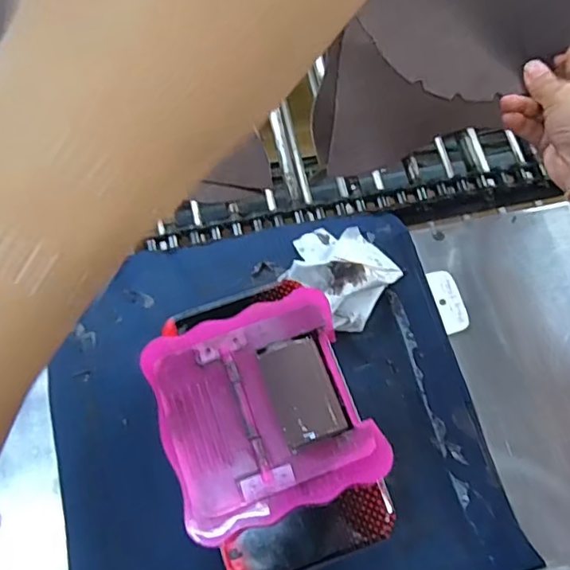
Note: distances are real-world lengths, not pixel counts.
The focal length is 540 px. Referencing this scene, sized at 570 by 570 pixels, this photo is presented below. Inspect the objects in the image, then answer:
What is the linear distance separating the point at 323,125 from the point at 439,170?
116mm

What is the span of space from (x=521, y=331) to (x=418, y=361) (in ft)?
0.284

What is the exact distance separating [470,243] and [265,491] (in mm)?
287

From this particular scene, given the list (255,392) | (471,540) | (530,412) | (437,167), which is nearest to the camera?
(255,392)

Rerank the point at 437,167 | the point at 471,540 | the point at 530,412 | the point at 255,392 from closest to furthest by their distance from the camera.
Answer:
1. the point at 255,392
2. the point at 471,540
3. the point at 530,412
4. the point at 437,167

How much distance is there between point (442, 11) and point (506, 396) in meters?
0.319

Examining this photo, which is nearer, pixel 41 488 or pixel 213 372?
pixel 213 372

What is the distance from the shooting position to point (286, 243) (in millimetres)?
450

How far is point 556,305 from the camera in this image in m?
0.432

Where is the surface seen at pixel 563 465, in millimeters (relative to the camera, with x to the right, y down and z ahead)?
(204, 132, 395)

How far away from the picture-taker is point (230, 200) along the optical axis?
49.1cm

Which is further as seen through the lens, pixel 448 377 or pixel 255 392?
pixel 448 377

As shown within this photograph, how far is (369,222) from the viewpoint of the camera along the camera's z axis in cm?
46.5

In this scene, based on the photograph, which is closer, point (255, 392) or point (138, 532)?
point (255, 392)

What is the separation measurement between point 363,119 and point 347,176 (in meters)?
0.056

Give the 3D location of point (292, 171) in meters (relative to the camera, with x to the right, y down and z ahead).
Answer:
(0.007, -0.106, 0.501)

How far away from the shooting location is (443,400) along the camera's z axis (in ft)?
1.328

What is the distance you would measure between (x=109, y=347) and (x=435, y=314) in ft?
0.839

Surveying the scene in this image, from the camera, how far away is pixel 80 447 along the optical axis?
385 millimetres

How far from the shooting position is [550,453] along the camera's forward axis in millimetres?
398

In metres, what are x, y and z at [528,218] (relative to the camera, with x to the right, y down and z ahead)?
(0.209, -0.057, 0.463)

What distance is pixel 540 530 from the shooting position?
0.380 m

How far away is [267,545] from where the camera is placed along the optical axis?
0.288 metres
